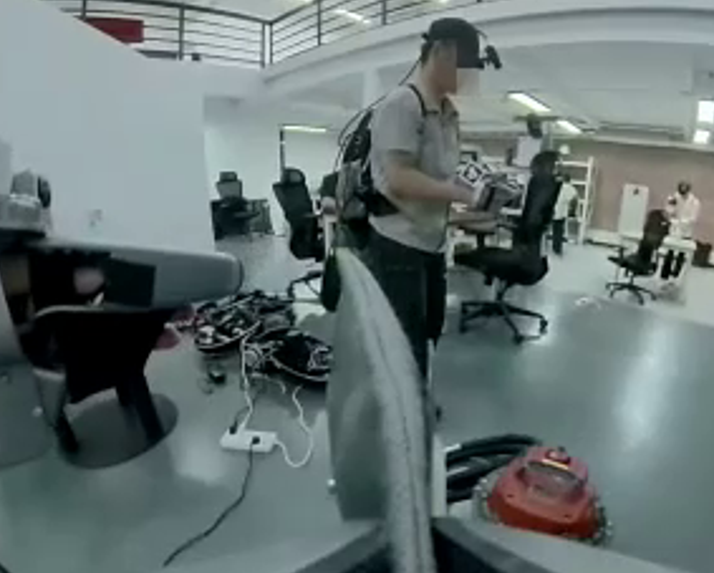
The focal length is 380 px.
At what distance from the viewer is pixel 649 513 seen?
94.1 cm

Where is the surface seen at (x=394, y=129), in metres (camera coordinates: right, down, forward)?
(0.110, -0.497, 1.172)

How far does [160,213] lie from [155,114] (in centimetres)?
107.6

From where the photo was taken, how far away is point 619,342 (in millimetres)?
2306

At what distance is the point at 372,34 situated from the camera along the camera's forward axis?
14.913ft

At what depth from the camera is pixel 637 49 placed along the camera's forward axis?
8.821ft

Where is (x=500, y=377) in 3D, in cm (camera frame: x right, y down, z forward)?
(77.9, 49.2, 192.8)

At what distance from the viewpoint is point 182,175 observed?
4362mm

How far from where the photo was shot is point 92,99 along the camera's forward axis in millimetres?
3220

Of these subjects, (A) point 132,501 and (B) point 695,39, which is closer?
(A) point 132,501

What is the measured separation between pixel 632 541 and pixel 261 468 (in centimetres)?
135.9

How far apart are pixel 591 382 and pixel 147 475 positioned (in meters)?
2.215

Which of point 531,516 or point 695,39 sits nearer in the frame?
point 531,516

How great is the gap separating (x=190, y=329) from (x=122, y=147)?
2251 millimetres

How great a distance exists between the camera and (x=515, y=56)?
3.701 meters

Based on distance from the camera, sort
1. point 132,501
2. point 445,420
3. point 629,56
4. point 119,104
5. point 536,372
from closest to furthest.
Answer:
point 132,501
point 445,420
point 536,372
point 629,56
point 119,104

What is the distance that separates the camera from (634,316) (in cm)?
279.3

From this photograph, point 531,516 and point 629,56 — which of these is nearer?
point 531,516

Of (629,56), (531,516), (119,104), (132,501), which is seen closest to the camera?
(531,516)

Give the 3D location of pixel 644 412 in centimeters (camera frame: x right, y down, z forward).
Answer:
(143.1, 61.6, 150.7)

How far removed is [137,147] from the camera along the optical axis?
3.792m

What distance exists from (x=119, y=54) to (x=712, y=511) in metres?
5.496

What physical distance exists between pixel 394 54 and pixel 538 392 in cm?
446.1
